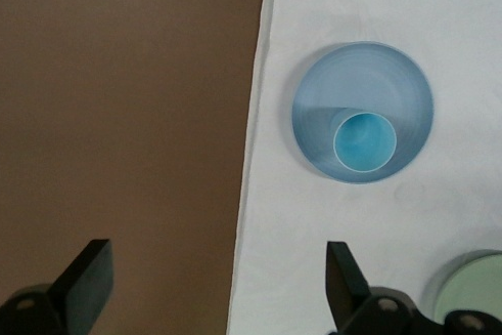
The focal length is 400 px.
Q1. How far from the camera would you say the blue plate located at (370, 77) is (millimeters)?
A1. 554 millimeters

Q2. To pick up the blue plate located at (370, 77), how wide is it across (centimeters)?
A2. 19.9 centimeters

